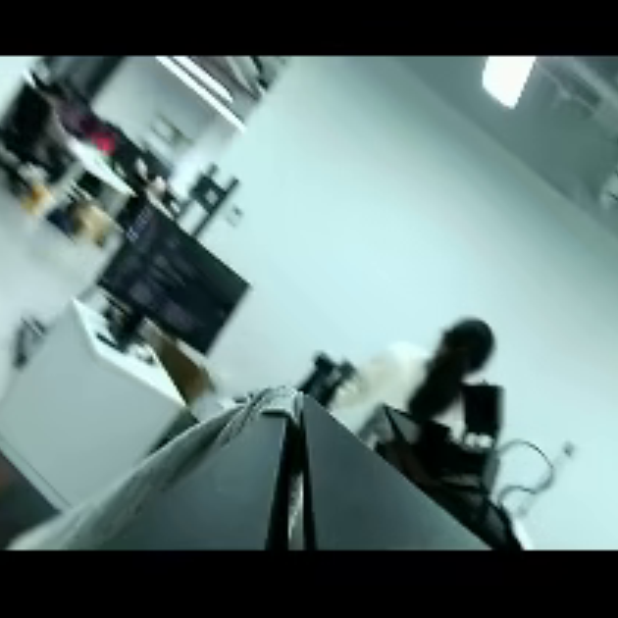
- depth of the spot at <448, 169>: 439cm
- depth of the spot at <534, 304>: 436cm
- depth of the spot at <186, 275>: 305cm
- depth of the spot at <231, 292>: 318cm
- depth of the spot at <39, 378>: 270cm
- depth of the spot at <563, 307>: 436cm
